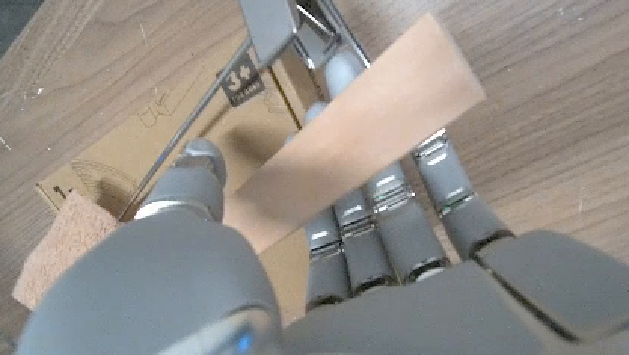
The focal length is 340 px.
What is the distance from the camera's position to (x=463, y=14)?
0.188m

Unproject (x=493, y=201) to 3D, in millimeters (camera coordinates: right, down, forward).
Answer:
(120, 15, 218)

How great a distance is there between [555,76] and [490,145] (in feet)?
0.153

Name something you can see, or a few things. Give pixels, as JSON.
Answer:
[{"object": "cardboard box", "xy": [183, 121]}, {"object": "arm wrap", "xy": [61, 240]}, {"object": "flat wooden bar", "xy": [362, 121]}]

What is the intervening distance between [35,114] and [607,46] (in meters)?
0.429

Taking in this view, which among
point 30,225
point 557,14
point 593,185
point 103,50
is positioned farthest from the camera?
point 30,225

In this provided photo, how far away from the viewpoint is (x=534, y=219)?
214 mm

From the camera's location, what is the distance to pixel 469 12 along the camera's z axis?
0.187m

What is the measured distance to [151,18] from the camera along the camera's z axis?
0.250m

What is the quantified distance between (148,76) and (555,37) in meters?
0.269

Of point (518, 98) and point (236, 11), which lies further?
point (236, 11)

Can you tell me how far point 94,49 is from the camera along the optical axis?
27.4cm

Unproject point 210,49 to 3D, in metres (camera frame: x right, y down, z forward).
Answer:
(-0.071, -0.080, 0.243)

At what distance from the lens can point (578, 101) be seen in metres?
0.184

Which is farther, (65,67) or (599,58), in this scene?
(65,67)

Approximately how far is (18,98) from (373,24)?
320 millimetres

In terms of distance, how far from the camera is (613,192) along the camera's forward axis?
0.636 ft

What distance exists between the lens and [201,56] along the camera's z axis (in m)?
0.247
